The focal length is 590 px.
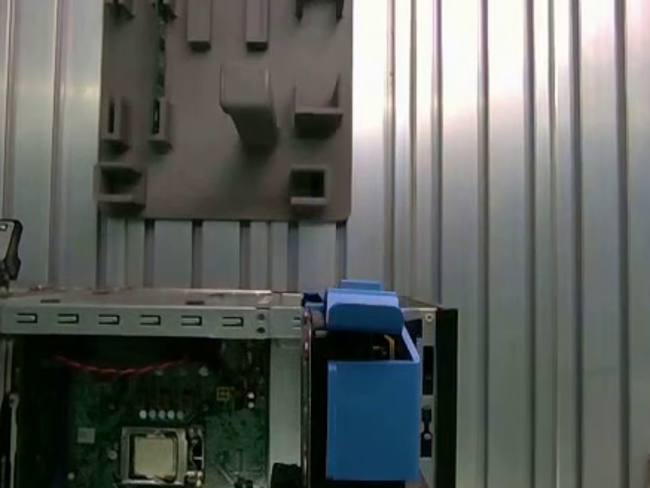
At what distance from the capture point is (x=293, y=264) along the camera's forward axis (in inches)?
19.18

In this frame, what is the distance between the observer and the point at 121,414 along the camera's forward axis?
0.46 m

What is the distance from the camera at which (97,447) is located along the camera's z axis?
45.8 cm

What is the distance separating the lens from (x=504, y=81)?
0.50 metres

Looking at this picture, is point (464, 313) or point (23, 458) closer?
point (23, 458)

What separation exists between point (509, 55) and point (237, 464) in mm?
407

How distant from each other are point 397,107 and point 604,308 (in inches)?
9.55

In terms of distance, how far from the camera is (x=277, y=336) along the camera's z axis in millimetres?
315

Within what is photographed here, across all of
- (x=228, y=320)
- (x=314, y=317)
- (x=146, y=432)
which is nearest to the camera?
(x=314, y=317)

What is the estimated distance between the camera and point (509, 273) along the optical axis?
19.48 inches

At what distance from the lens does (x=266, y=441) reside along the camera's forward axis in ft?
1.53

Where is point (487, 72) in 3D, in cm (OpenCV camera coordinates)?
(13.8, -14.6, 50.1)

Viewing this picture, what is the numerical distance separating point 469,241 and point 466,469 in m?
0.19

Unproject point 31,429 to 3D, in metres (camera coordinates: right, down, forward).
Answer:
(-0.205, 0.130, 0.404)

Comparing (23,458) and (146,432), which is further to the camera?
(146,432)

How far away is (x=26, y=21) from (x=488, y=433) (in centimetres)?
51.9

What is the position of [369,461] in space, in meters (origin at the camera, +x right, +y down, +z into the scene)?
(0.009, 0.045, 0.121)

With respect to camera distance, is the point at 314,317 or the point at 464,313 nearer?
the point at 314,317

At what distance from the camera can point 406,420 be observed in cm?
12.1

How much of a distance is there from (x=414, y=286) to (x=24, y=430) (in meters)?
0.31

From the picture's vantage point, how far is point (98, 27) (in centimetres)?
48.8

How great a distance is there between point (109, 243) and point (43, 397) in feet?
0.43

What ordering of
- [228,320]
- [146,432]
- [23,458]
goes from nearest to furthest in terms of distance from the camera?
[228,320], [23,458], [146,432]
